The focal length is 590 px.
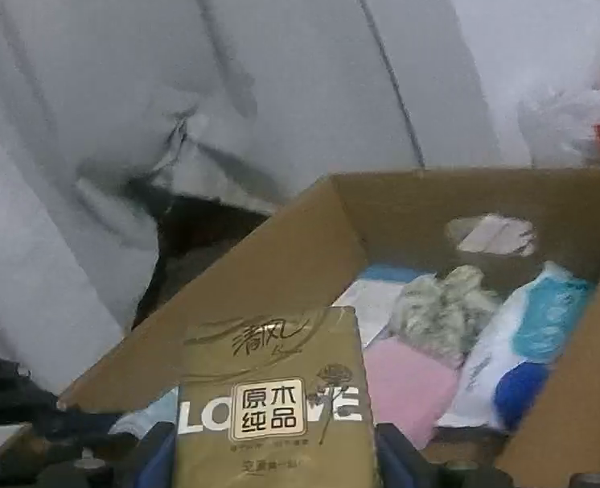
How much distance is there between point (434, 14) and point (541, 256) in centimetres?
116.3

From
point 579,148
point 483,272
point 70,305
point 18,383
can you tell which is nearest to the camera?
point 18,383

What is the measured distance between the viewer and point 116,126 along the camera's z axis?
1.42 m

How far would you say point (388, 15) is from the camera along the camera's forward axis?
4.924 feet

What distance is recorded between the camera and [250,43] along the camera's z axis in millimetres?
1408

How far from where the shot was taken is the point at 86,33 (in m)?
1.27

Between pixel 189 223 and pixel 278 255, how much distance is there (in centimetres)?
126.2

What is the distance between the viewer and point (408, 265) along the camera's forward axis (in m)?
0.50

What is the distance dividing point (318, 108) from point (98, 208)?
64.4cm

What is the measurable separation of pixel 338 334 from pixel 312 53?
1446mm

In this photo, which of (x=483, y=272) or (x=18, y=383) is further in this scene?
(x=483, y=272)

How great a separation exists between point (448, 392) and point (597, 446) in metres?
0.12

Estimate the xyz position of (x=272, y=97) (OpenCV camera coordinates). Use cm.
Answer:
(-6.6, -36.3, 146.4)

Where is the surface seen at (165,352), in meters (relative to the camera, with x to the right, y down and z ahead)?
(-0.097, 0.077, 0.422)

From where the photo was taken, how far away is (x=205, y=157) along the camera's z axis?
159.6cm

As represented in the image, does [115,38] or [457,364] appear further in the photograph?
[115,38]

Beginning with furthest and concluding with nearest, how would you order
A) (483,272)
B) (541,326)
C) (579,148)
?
(579,148) > (483,272) > (541,326)

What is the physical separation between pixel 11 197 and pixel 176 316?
843mm

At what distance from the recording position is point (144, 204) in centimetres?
166.1

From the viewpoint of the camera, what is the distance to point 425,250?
1.566 feet

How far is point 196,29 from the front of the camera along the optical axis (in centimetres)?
143.3

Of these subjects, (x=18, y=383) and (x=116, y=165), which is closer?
(x=18, y=383)

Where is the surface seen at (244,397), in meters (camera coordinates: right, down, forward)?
(-0.012, 0.034, 0.129)
